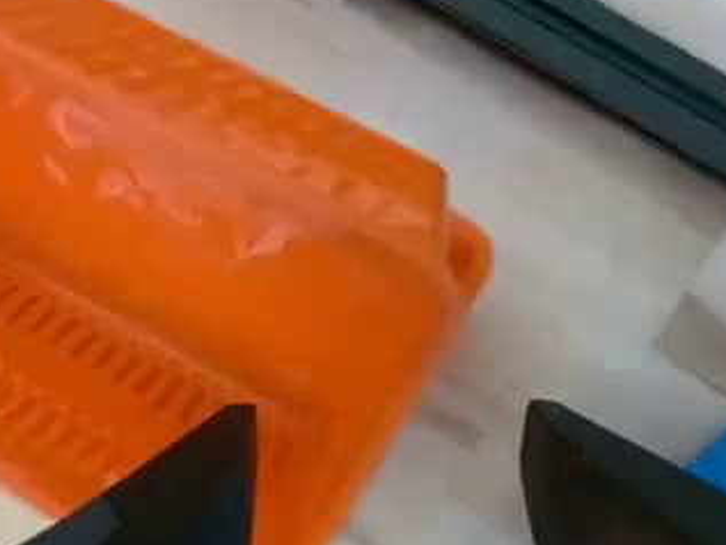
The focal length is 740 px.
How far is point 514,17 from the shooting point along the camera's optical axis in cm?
20.0

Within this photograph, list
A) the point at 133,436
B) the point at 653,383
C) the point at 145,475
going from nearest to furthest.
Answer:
the point at 145,475 → the point at 133,436 → the point at 653,383

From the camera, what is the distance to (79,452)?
0.19 metres

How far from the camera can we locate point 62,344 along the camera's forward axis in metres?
0.21

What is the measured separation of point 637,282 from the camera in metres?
0.22

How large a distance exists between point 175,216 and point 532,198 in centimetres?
10.2

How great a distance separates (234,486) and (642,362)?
16.5cm

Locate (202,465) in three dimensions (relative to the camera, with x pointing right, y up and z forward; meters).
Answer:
(-0.018, -0.021, 0.079)

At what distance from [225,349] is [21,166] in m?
0.08

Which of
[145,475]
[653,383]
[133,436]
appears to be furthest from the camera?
[653,383]

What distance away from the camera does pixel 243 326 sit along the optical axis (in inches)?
8.33

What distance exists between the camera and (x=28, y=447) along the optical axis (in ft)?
0.60

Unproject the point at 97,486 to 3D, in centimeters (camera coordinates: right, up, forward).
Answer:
(-6.8, -5.5, 18.3)

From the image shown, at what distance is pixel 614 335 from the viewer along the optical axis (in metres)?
0.22

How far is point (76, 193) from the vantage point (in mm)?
210

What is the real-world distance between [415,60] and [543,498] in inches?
5.95

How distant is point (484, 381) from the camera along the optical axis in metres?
0.22

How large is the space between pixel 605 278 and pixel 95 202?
0.15 meters

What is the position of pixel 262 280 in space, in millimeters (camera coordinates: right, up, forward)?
(-28, -2, 207)

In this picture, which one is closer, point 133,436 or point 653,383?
point 133,436

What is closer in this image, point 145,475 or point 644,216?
point 145,475

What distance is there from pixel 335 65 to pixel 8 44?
0.339ft
